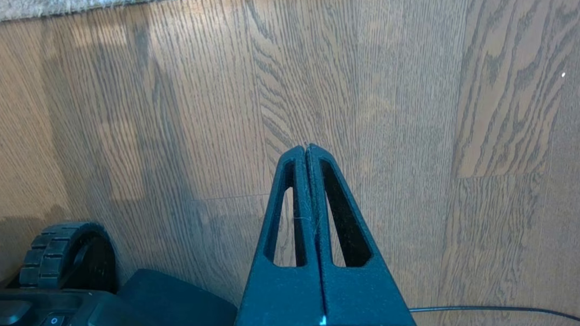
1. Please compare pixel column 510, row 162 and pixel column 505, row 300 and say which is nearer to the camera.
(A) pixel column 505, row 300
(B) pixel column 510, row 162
B
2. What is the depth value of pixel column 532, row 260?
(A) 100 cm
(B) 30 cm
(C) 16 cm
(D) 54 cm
D
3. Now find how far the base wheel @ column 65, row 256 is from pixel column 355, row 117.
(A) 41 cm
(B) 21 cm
A
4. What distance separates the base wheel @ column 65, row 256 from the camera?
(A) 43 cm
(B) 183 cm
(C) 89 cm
A
